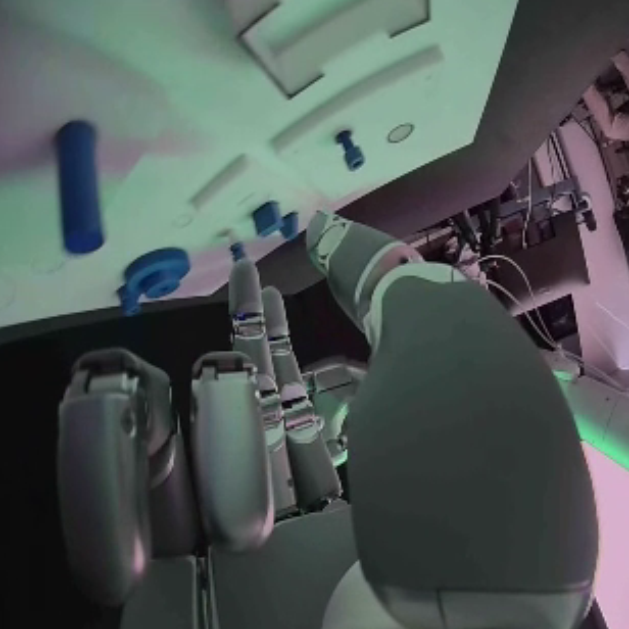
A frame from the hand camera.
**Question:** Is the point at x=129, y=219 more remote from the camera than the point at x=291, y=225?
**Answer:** no

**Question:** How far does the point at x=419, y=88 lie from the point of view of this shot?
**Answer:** 14 centimetres

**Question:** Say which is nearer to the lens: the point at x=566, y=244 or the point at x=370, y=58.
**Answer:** the point at x=370, y=58

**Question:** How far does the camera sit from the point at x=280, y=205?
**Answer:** 23 centimetres

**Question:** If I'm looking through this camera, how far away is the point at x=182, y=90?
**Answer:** 10 centimetres

